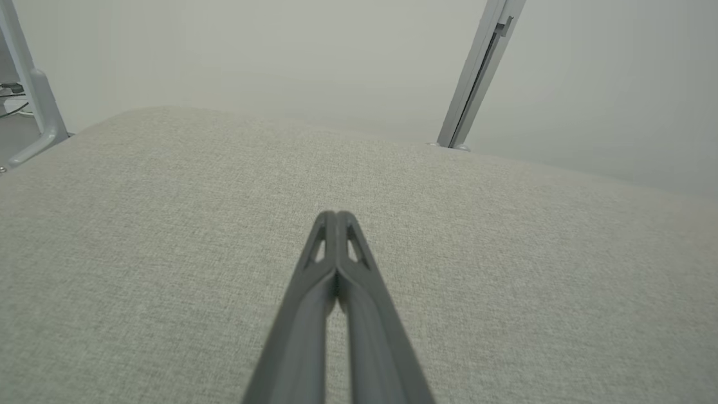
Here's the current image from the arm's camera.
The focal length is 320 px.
Prompt: In this picture, how far from the camera is point [607, 148]?
A. 41 cm
B. 119 cm
C. 202 cm
D. 70 cm
Response: D

Prompt: Compare point [506, 43] with the frame leg seen at [30, 87]: which one is closer to the camera?
A. point [506, 43]
B. the frame leg seen at [30, 87]
Response: A

Prompt: am i right that point [596, 179] is further from camera than point [273, 179]
A. No
B. Yes
Response: B

Prompt: Given point [453, 20] and point [529, 338], return the one closer to the camera.
A. point [529, 338]
B. point [453, 20]
Response: A

Prompt: What's the depth to point [295, 50]?
A. 10 cm
B. 18 cm
C. 63 cm
D. 34 cm
Response: C

Prompt: So how far is the frame leg seen at [30, 87] from point [506, 43]?
A. 16 cm
B. 59 cm
C. 30 cm
D. 113 cm
Response: D

Prompt: Find the real distance, not the image one, between point [295, 50] and point [529, 338].
A. 93 cm
B. 63 cm
Response: B

Prompt: How much is the distance from point [273, 179] to point [596, 179]?
A. 24 cm
B. 38 cm
C. 98 cm
D. 61 cm
Response: B

